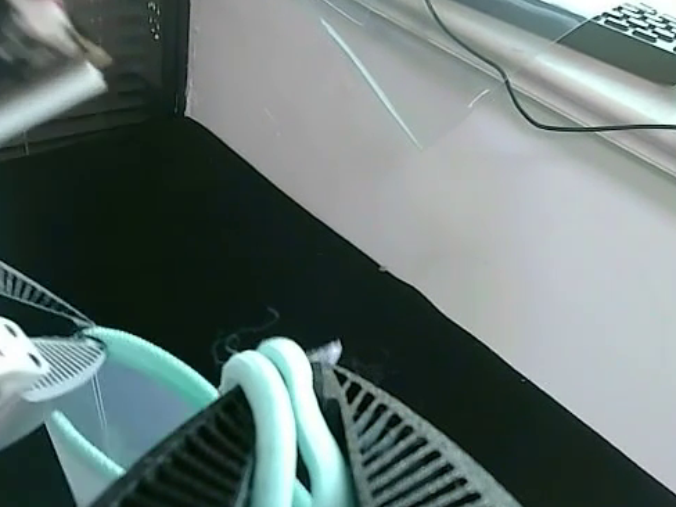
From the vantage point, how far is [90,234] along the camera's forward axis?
627 millimetres

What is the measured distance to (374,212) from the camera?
24.84 inches

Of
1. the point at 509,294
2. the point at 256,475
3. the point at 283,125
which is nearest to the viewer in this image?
the point at 256,475

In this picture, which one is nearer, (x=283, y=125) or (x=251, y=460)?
(x=251, y=460)

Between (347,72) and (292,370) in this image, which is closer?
(292,370)

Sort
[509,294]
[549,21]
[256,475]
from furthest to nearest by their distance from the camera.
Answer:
[509,294]
[549,21]
[256,475]

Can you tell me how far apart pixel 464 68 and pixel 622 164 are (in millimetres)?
135

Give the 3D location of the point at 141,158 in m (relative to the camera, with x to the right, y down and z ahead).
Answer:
(-0.229, -0.111, 0.745)

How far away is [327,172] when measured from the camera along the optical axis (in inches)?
26.12

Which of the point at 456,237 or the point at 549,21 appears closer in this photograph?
the point at 549,21

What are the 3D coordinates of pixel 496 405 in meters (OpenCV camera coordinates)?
(0.142, 0.136, 0.552)

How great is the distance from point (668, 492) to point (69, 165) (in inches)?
26.55

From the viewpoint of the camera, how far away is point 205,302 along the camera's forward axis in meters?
0.58

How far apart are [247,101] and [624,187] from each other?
1.463 feet

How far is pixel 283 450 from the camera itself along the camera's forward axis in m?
0.10

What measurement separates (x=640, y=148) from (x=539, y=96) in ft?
0.24

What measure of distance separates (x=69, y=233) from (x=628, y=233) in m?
0.50

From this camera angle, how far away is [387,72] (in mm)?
538

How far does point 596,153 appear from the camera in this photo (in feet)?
1.39

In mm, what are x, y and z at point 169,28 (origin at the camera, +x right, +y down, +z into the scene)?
(-204, -272, 779)

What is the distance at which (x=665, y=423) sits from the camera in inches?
18.64

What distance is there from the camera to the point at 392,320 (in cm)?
61.3

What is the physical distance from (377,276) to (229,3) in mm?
331
